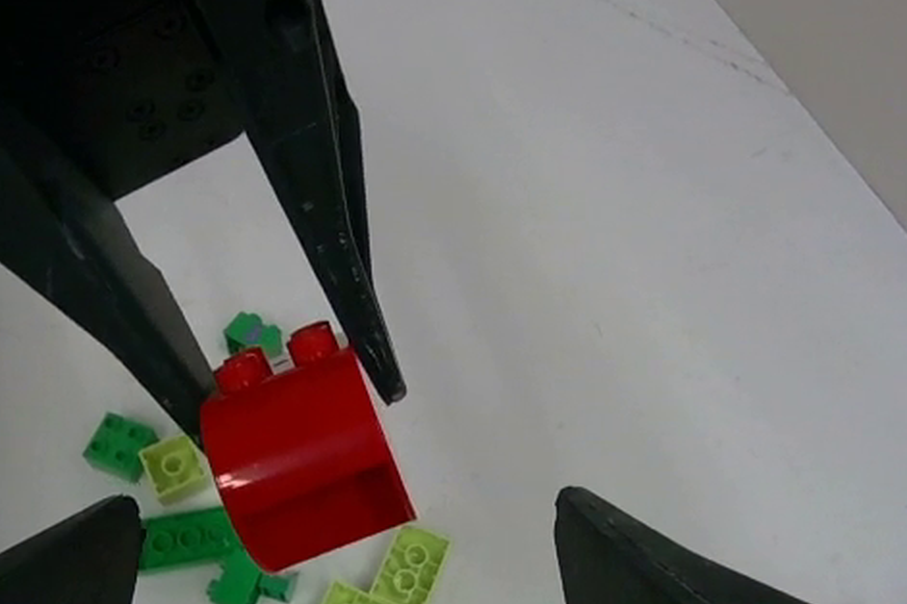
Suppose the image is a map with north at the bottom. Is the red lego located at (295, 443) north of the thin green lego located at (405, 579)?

no

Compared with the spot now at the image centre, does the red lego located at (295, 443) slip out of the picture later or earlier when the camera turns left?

later

